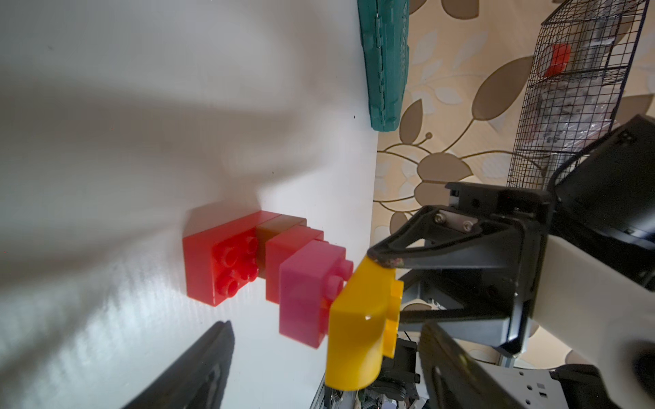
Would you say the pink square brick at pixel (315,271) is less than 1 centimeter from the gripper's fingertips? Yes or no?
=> no
